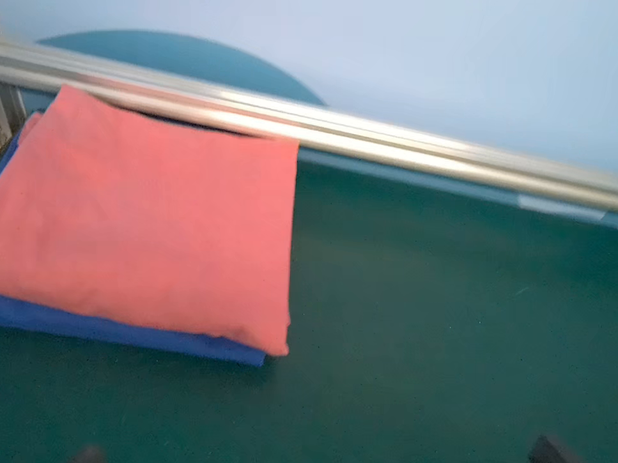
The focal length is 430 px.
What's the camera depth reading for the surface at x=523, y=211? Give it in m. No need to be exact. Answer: 0.53 metres
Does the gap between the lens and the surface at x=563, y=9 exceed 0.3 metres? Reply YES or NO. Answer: YES
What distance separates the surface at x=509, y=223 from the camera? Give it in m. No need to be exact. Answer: 0.51 metres
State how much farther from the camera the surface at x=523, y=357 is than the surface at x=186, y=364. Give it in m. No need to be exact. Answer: 0.07 metres
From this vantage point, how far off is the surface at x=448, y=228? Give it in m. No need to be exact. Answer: 0.48 metres
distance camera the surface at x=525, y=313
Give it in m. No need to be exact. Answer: 0.43 metres
